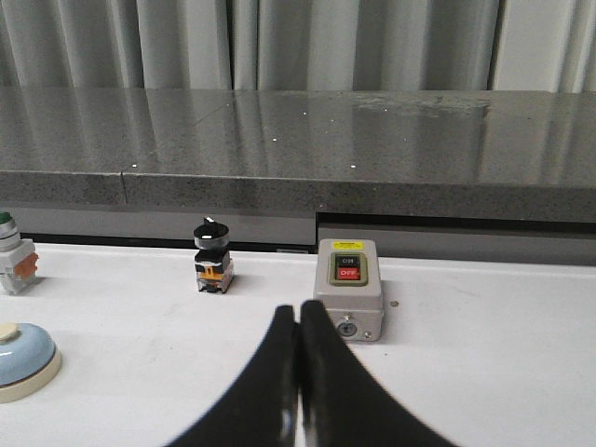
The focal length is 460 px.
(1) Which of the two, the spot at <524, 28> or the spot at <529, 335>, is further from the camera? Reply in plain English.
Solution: The spot at <524, 28> is deeper.
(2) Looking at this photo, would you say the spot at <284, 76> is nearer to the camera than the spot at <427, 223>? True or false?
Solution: false
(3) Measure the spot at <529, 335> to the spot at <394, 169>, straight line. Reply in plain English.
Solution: roughly 22.0 cm
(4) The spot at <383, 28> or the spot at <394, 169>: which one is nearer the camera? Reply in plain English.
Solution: The spot at <394, 169> is nearer.
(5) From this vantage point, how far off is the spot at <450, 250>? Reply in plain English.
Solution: Its depth is about 52.6 cm.
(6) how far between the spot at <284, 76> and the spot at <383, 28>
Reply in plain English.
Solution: Roughly 25.0 cm.
